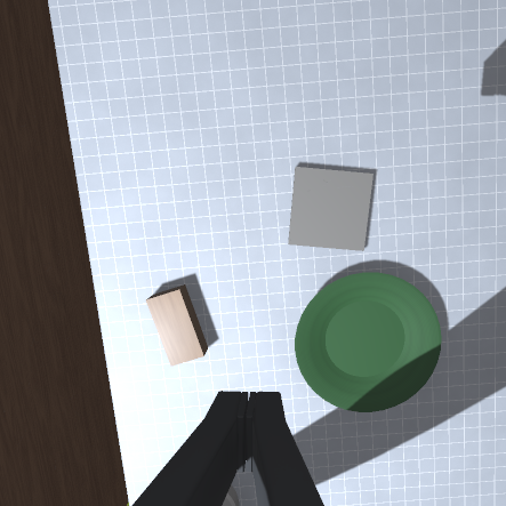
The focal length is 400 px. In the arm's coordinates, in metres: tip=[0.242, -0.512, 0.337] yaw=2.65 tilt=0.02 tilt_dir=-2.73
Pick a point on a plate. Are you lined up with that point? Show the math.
Plate: pixel (368, 342)
Where the gripper would land: (268, 279)
Error right in the image ≈ 0.111 m
Error up in the image ≈ -0.070 m
Image right, in the arm's axes = (cos(yaw), sin(yaw)) = (cos(2.65), sin(2.65)) = (-0.882, 0.472)
Image up, in the arm's axes = (-sin(yaw), cos(yaw)) = (-0.472, -0.882)
Move = error right × image right + error up × image up = 0.111 × (-0.882, 0.472) + (-0.070) × (-0.472, -0.882) = (-0.065, 0.114) m
New position = tip + move = (0.242, -0.512) + (-0.065, 0.114) = (0.177, -0.398) m
Length of the move = √((-0.065)² + 0.114²) = 0.131 m
Lined up (within 0.02 m)? 0.131 ≥ 0.02, so no
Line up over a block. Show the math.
Block: pixel (177, 324)
Where the gripper would land: (268, 279)
Error right in the image ≈ -0.095 m
Error up in the image ≈ -0.045 m
Image right, in the arm's axes = (cos(yaw), sin(yaw)) = (cos(2.65), sin(2.65)) = (-0.882, 0.472)
Image up, in the arm's axes = (-sin(yaw), cos(yaw)) = (-0.472, -0.882)
Move = error right × image right + error up × image up = -0.095 × (-0.882, 0.472) + (-0.045) × (-0.472, -0.882) = (0.105, -0.005) m
New position = tip + move = (0.242, -0.512) + (0.105, -0.005) = (0.347, -0.517) m
Length of the move = √(0.105² + (-0.005)²) = 0.105 m
Already lined up (within 0.02 m)? 0.105 ≥ 0.02, so no
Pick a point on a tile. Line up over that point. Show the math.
Tile: pixel (330, 208)
Where the gripper would land: (268, 279)
Error right in the image ≈ 0.064 m
Error up in the image ≈ 0.078 m
Image right, in the arm's axes = (cos(yaw), sin(yaw)) = (cos(2.65), sin(2.65)) = (-0.882, 0.472)
Image up, in the arm's axes = (-sin(yaw), cos(yaw)) = (-0.472, -0.882)
Move = error right × image right + error up × image up = 0.064 × (-0.882, 0.472) + 0.078 × (-0.472, -0.882) = (-0.093, -0.039) m
New position = tip + move = (0.242, -0.512) + (-0.093, -0.039) = (0.149, -0.551) m
Length of the move = √((-0.093)² + (-0.039)²) = 0.101 m
Already lined up (within 0.02 m)? 0.101 ≥ 0.02, so no
